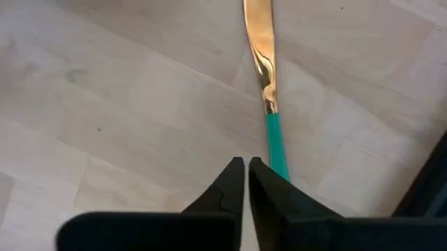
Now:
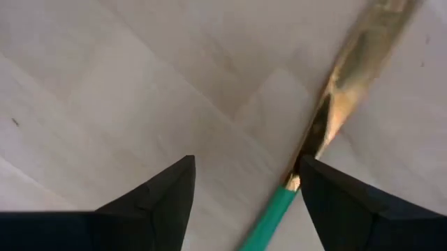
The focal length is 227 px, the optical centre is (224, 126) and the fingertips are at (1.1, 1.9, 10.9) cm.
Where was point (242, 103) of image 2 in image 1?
[234, 72]
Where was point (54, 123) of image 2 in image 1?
[122, 123]
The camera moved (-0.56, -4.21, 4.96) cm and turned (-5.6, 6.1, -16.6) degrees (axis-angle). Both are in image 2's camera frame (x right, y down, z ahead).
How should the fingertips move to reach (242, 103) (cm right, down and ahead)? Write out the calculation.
In image 1: (234, 72)
Lens distortion: small
With the camera's turn undone = (234, 72) rotated by (5.6, -6.1, 16.6) degrees = (229, 50)
Disparity in y = 50 − 103 = -53 px
Pixels from centre = 50 − 126 = -76 px
Depth = (focal length × move down − pixels from centre × move ahead) / disparity = (227 × (-4.21) − (-76) × 4.96) / (-53) = (-955.67 − (-376.96)) / (-53) = -578.71 / (-53) = 10.9 cm
Right of the camera = (x − centre x) × depth / focal length = (242 − 224) × 10.9 / 227 = 0.9 cm
Down from the camera = (y − centre y) × depth / focal length = (103 − 126) × 10.9 / 227 = -1.1 cm
From the fingertips = (right, down, depth) − fingertips = (0.9, -1.1, 10.9) − (1.1, 1.9, 10.9) = (-0.2, -3.0, 0.0) cm
Between the fingers? no
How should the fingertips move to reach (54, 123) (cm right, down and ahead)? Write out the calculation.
In image 1: (122, 123)
Lens distortion: small
With the camera's turn undone = (122, 123) rotated by (5.6, -6.1, 16.6) degrees = (99, 65)
Disparity in y = 65 − 123 = -58 px
Pixels from centre = 65 − 126 = -61 px
Depth = (focal length × move down − pixels from centre × move ahead) / disparity = (227 × (-4.21) − (-61) × 4.96) / (-58) = (-955.67 − (-302.56)) / (-58) = -653.11 / (-58) = 11.3 cm
Right of the camera = (x − centre x) × depth / focal length = (54 − 224) × 11.3 / 227 = -8.5 cm
Down from the camera = (y − centre y) × depth / focal length = (123 − 126) × 11.3 / 227 = -0.1 cm
From the fingertips = (right, down, depth) − fingertips = (-8.5, -0.1, 11.3) − (1.1, 1.9, 10.9) = (-9.6, -2.0, 0.4) cm
Between the fingers? no
